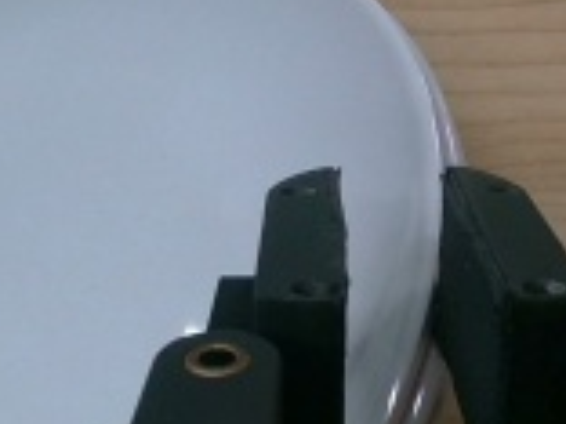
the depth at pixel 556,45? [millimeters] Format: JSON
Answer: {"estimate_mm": 170}
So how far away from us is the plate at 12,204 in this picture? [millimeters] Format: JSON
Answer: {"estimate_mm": 196}
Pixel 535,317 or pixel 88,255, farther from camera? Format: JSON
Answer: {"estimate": "pixel 88,255"}
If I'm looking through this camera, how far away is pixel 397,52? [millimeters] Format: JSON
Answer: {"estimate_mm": 149}
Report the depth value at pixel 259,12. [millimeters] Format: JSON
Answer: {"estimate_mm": 181}
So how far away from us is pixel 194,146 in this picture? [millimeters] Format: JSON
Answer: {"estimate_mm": 182}
